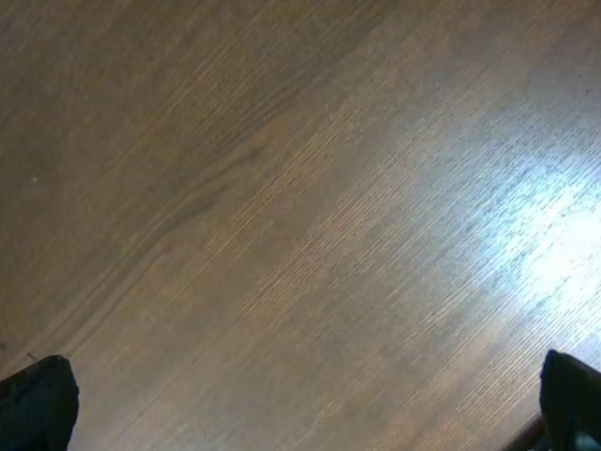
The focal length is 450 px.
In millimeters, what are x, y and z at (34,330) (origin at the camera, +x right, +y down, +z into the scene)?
(-202, 79, 339)

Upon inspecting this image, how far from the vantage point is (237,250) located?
1.107ft

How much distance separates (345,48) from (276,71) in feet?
0.168

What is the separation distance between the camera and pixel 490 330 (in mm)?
357

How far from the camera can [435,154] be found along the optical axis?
1.092 ft

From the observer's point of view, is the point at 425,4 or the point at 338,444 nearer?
the point at 425,4

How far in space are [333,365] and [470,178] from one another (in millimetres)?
176

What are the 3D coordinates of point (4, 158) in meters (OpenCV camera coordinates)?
(-0.213, -0.048, 0.318)

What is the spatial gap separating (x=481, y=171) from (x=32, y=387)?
32.3cm

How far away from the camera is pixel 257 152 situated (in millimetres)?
326

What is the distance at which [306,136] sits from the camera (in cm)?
32.6

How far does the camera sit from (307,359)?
0.354 m

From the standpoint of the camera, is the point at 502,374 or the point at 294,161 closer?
the point at 294,161

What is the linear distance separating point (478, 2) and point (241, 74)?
175mm

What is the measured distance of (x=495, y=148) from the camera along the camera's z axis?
13.17 inches

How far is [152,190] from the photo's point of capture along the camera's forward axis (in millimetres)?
327

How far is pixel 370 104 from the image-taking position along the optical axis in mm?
325

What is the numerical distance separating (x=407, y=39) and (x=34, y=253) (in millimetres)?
313

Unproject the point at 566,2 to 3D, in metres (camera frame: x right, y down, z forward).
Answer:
(0.190, -0.159, 0.320)

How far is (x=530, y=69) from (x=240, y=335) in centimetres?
29.1

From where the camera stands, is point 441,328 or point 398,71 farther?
point 441,328
